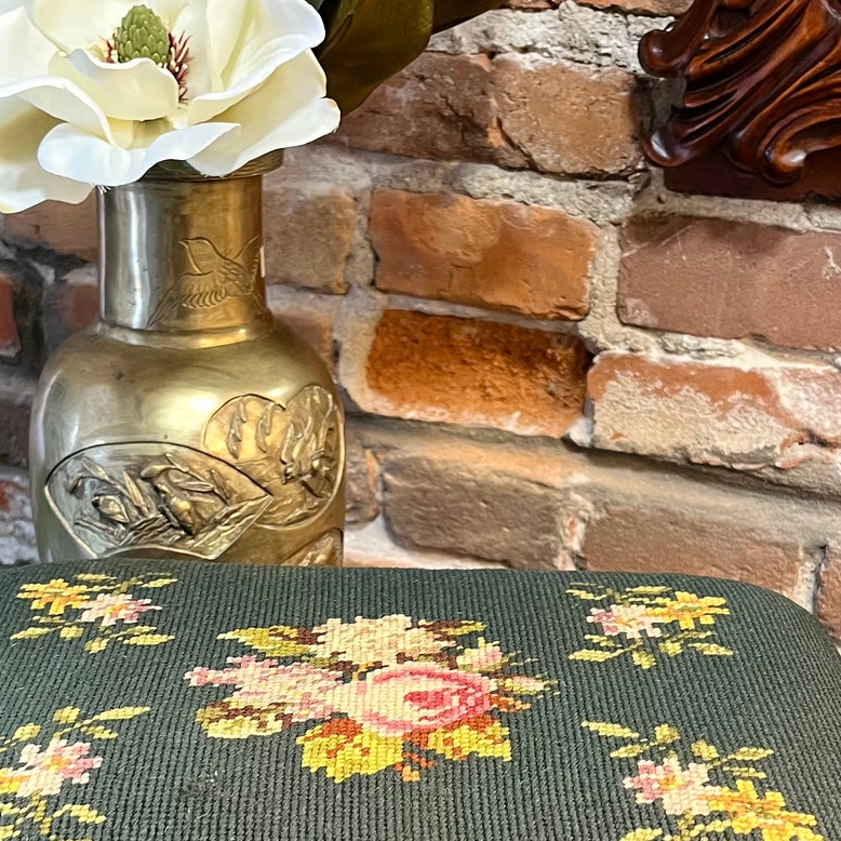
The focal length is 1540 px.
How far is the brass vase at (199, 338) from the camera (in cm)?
75.7
